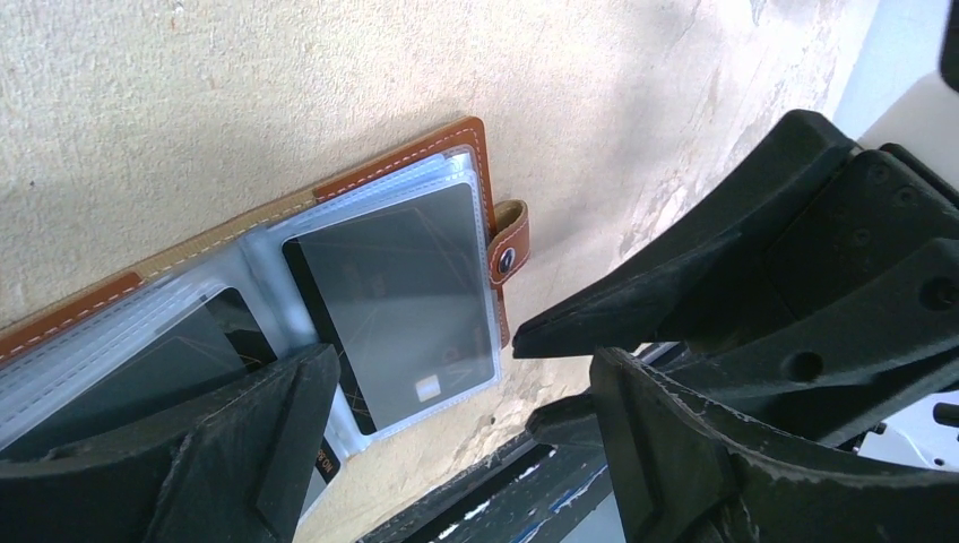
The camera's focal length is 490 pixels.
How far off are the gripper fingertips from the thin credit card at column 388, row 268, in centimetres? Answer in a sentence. The distance from the fingertips to the thin credit card at column 388, row 268 is 3.4 cm.
